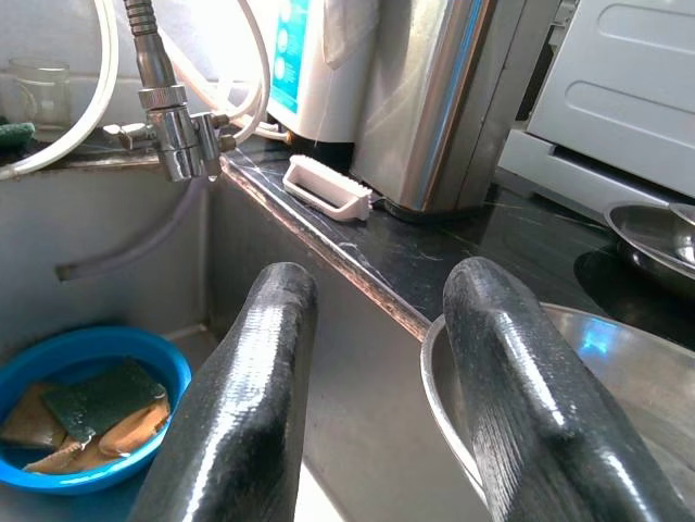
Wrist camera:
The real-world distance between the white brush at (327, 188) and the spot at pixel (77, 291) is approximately 25.8 cm.
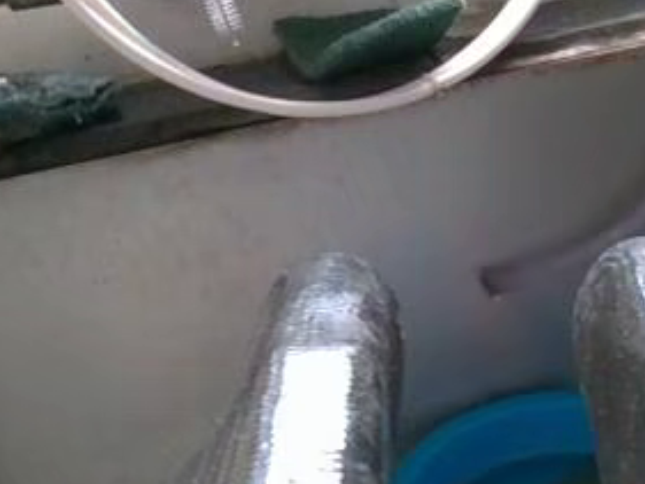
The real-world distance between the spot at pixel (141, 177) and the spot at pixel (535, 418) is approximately 21.4 cm.
